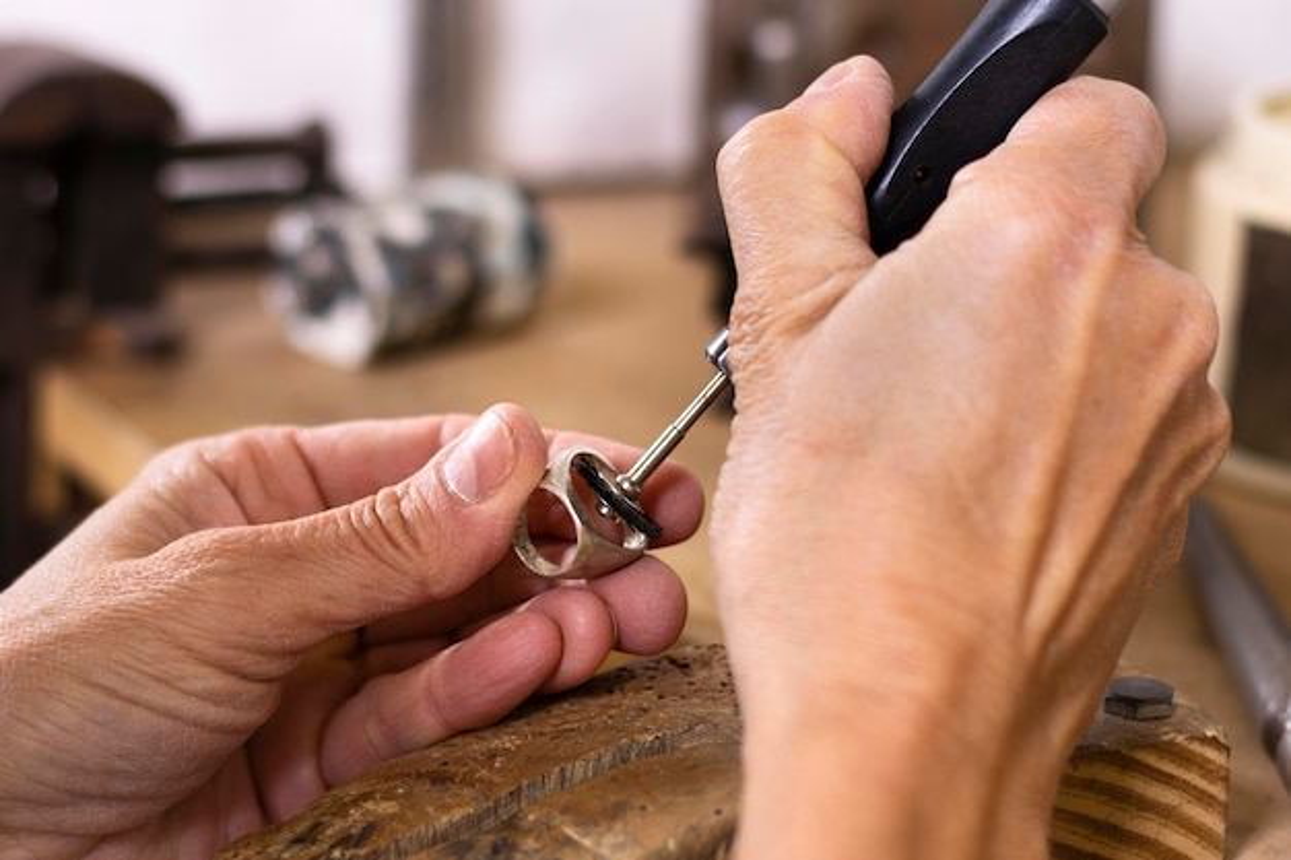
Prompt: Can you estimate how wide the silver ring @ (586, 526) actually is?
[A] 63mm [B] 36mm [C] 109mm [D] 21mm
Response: D

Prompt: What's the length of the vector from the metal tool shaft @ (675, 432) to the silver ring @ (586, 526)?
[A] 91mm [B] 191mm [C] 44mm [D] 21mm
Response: D

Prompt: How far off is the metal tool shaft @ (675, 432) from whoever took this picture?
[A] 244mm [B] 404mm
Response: B

